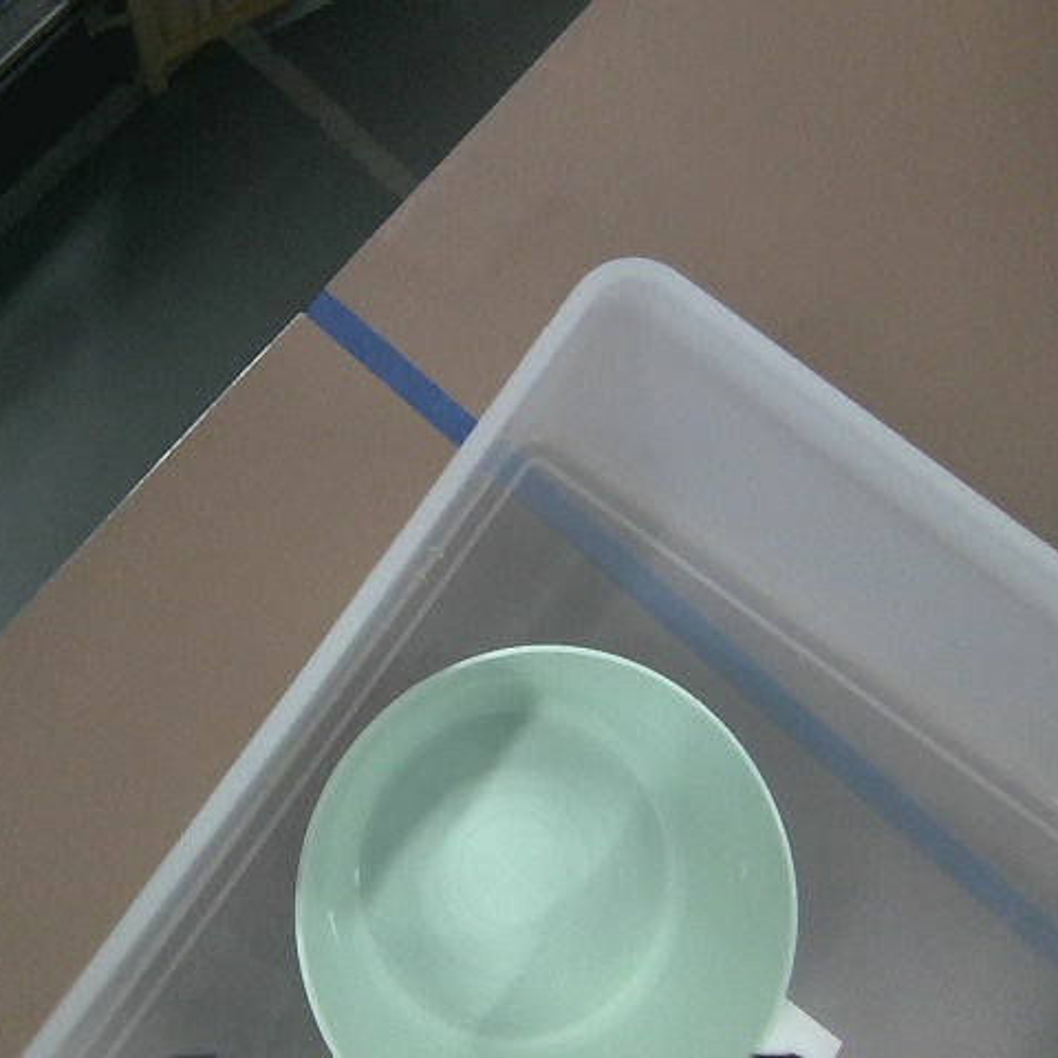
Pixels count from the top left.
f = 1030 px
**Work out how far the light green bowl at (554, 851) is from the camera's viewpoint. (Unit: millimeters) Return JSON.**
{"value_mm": 287}

